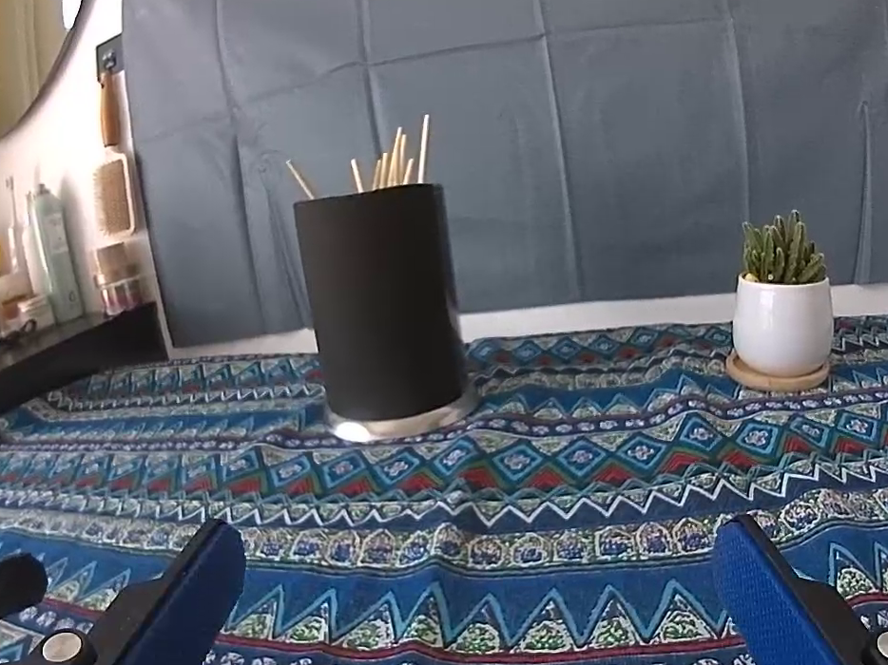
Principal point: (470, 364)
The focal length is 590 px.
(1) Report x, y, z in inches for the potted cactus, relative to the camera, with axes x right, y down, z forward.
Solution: (8.4, -0.9, 14.3)
